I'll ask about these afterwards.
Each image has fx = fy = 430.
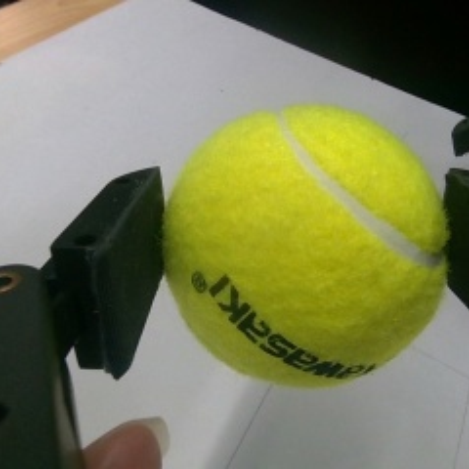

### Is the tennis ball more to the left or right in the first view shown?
Right.

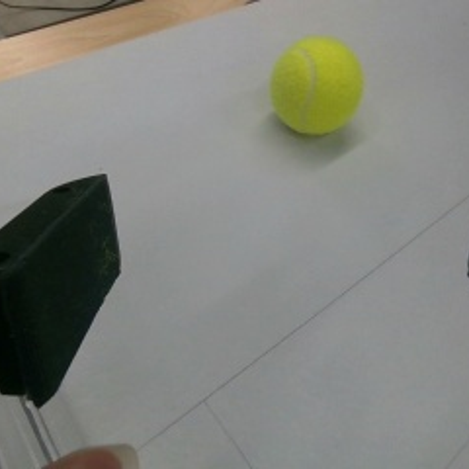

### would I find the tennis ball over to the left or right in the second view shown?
Right.

